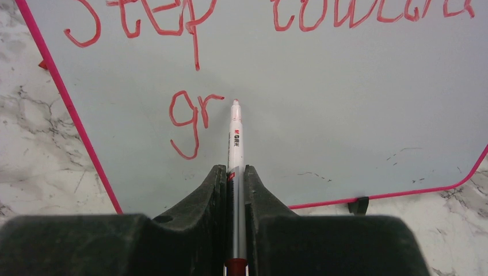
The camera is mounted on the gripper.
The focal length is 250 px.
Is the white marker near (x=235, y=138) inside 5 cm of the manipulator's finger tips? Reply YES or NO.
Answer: YES
